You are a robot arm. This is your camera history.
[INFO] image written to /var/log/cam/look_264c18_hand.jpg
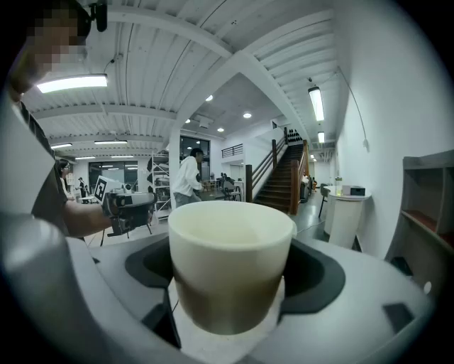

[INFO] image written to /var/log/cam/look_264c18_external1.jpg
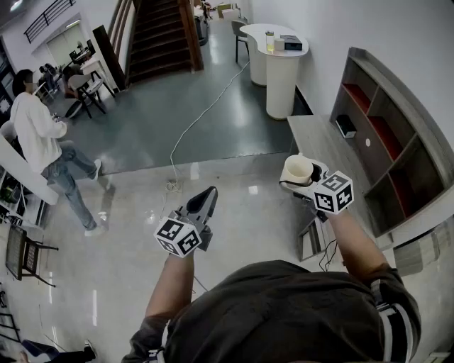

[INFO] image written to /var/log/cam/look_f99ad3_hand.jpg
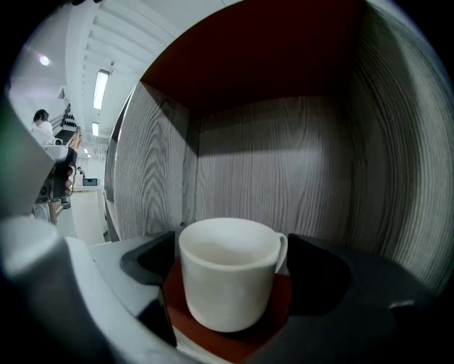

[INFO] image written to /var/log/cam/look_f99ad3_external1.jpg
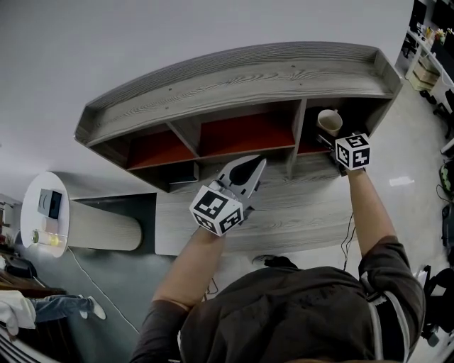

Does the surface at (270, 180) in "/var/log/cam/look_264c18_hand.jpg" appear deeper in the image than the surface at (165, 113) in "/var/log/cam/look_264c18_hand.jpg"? yes
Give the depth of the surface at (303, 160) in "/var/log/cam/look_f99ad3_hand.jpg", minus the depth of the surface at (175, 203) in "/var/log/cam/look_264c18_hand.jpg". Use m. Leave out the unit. -2.70
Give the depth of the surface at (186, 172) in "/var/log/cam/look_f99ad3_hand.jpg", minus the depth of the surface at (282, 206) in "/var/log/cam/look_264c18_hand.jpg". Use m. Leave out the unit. -2.52
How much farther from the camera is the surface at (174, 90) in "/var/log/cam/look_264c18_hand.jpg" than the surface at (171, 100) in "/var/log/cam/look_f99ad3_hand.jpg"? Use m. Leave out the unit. 1.39
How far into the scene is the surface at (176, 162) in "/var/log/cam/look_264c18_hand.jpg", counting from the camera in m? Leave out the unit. 2.83
